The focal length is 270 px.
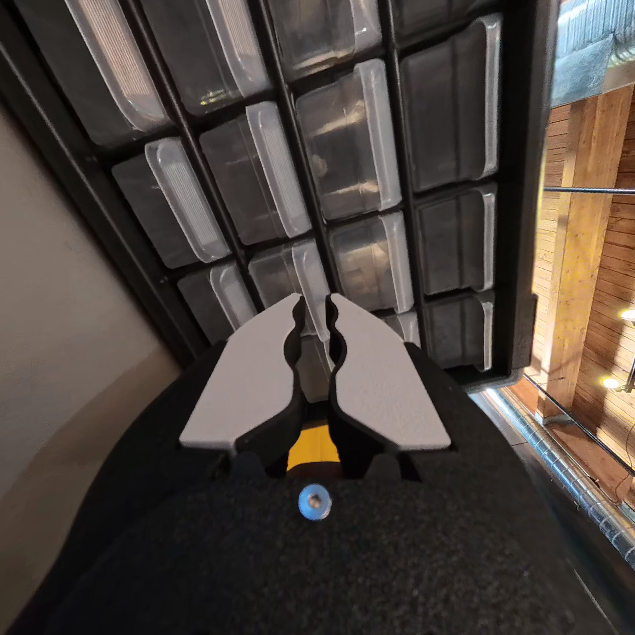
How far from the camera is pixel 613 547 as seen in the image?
2626 millimetres

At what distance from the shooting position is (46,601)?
0.041 meters

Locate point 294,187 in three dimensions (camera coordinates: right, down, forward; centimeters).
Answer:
(-1.1, -6.3, 12.8)

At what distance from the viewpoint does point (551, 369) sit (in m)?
3.408

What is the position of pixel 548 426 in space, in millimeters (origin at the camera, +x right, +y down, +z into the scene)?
(3251, 1536, 3744)

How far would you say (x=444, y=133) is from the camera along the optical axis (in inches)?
4.80

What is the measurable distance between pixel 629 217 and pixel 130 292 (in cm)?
380.6

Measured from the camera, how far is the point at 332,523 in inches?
1.83

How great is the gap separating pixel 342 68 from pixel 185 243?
108mm

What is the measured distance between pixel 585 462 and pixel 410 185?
16.072 ft

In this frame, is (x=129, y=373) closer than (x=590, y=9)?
Yes

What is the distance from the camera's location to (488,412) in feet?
14.475

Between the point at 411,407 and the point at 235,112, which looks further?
the point at 235,112

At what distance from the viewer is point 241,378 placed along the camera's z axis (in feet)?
0.261

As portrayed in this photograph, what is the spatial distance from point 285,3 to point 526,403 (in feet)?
17.637

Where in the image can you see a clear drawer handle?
(311, 292)

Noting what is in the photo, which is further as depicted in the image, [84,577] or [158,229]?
[158,229]

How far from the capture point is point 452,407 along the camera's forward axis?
0.072 metres
